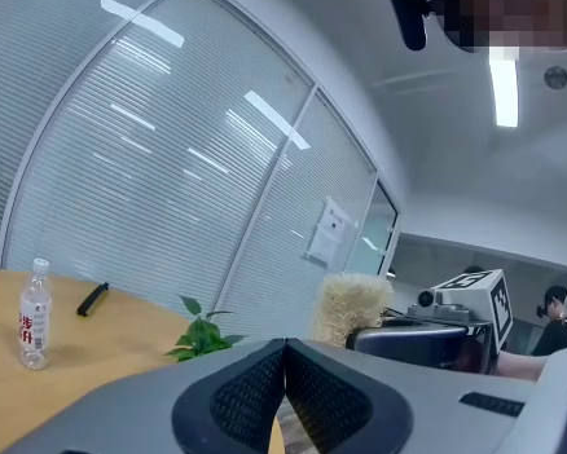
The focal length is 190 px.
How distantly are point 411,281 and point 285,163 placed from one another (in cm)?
335.3

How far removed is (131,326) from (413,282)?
13.013 ft

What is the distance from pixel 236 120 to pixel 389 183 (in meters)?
1.577

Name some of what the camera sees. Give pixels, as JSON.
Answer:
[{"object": "glass wall", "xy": [140, 155]}]

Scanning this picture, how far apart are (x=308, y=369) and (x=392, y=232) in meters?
2.293

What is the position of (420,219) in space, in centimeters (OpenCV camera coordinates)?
(158.1, -11.1, 200.4)

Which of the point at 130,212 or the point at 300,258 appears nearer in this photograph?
the point at 130,212

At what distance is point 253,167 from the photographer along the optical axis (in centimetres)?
108.2

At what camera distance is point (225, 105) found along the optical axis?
0.947 m

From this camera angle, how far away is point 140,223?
77.2 centimetres

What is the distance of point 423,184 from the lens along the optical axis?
7.004ft

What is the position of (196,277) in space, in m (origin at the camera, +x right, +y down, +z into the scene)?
(-0.451, 0.256, 0.932)

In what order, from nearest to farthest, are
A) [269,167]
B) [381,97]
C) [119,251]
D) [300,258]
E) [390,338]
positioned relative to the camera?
[390,338] < [119,251] < [269,167] < [300,258] < [381,97]

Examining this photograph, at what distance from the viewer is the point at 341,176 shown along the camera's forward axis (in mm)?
1470

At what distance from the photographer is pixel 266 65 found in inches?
41.21

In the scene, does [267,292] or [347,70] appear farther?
[347,70]

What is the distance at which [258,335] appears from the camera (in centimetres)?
117.5

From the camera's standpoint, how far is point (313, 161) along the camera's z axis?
1316mm
